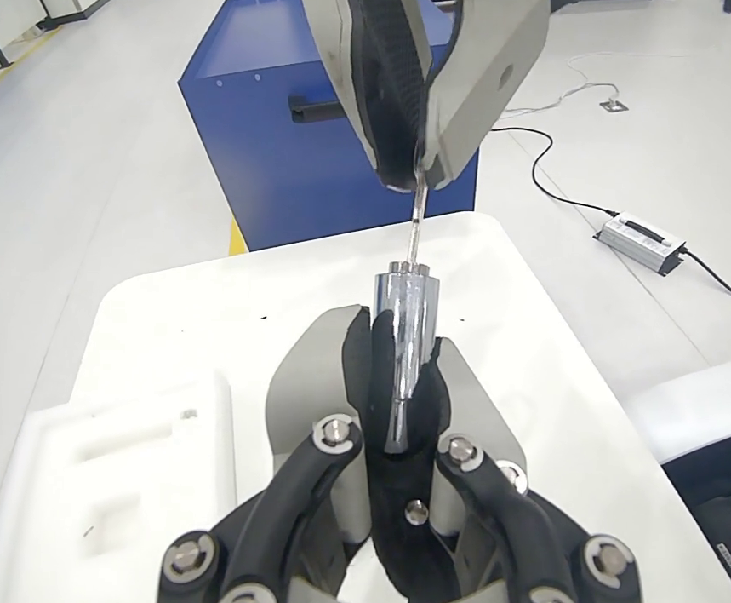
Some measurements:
- I'd like the distance from the camera to the white table at pixel (561,366).
- 43.3 centimeters
- Is the gap between the camera and pixel (301,492) smaller than 16 centimeters? (yes/no)
- Yes
- Would the chrome lock at pixel (403,335) be more than 8 centimeters from the camera in this shot? (yes/no)
- Yes
- Compute the depth of pixel (483,166) in camera coordinates.
- 193.3 centimeters
